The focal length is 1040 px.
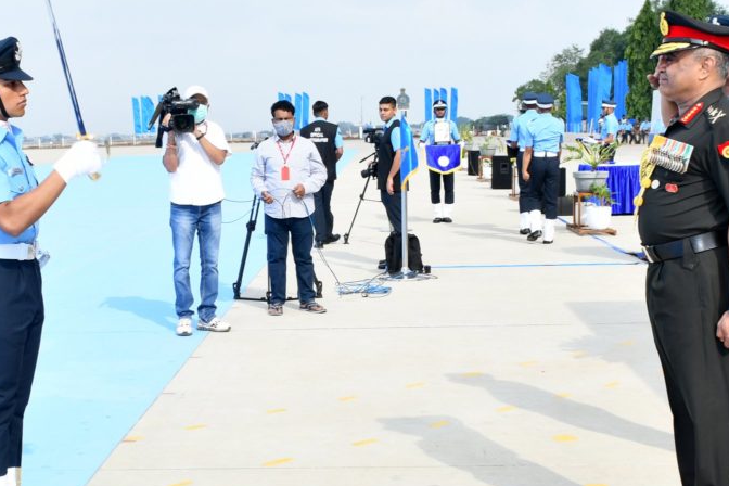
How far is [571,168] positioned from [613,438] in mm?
25667

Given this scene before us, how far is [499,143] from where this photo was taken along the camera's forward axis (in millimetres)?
31633

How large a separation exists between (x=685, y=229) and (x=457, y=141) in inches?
551

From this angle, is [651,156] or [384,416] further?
[384,416]

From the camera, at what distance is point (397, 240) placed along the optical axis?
1121 cm

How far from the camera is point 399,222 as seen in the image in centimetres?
1208

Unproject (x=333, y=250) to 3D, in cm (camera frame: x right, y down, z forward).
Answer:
(-41, 9, 1391)

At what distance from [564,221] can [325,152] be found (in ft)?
15.1

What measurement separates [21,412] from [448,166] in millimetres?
13086

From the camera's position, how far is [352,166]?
3871 centimetres

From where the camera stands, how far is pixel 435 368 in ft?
23.2

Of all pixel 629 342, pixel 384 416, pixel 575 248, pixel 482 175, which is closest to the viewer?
pixel 384 416

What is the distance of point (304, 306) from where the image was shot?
934 centimetres

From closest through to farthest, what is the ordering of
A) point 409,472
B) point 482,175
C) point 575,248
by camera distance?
point 409,472, point 575,248, point 482,175

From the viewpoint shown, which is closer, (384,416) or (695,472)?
(695,472)

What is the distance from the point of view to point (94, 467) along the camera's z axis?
16.9 ft

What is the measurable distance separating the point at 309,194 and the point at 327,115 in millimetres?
5163

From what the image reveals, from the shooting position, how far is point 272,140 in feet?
30.9

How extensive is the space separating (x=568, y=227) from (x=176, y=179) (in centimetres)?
857

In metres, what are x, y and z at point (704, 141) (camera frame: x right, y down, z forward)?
(1.22, -0.36, 3.73)

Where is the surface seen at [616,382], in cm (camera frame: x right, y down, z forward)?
(159, 88, 660)

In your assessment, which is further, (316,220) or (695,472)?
(316,220)

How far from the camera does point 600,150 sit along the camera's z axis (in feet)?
52.9
